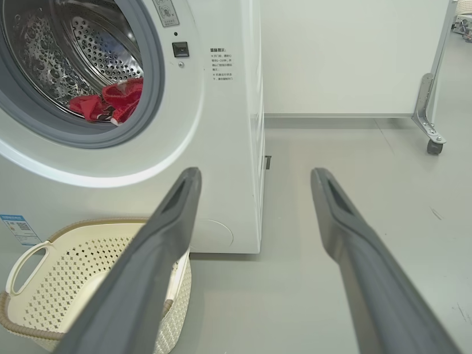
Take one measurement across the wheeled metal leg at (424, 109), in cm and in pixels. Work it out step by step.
Real span ≈ 23.4 cm
Opposite edges: (420, 85), (433, 154)
Apparent span = √((433 - 420)² + (154 - 85)²) = 70 px
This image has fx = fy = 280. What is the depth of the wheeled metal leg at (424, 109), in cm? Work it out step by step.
Depth = focal length × real span / apparent span = 280 × 23.4 / 70 = 93.6 cm
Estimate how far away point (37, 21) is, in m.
0.609
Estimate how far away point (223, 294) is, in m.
0.537
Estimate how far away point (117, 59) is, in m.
0.716
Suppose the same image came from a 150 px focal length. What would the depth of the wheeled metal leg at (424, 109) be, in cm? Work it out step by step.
Depth = focal length × real span / apparent span = 150 × 23.4 / 70 = 50.1 cm
